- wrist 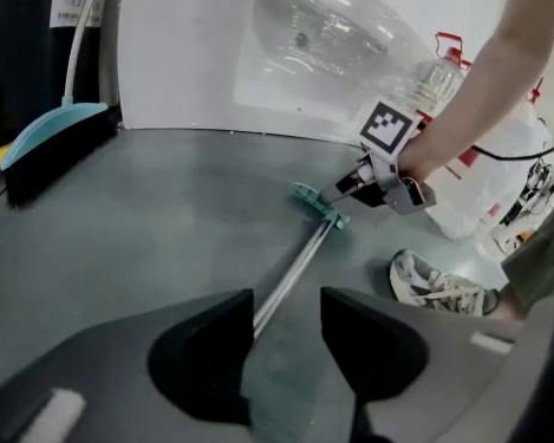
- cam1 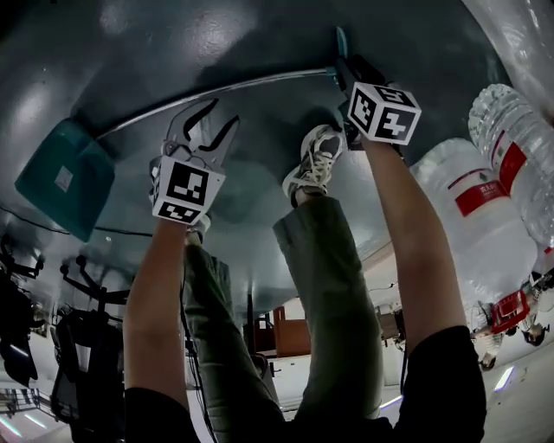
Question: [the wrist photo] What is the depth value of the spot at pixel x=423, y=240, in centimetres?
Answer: Approximately 36.5 cm.

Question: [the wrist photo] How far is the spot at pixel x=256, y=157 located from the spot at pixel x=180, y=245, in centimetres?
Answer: Approximately 27.0 cm.

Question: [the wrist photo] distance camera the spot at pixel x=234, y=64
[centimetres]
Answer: Approximately 33.2 cm.

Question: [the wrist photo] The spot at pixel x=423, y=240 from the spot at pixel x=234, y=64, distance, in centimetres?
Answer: Approximately 63.6 cm.

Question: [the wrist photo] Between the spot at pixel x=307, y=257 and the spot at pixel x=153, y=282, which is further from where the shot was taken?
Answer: The spot at pixel x=307, y=257.

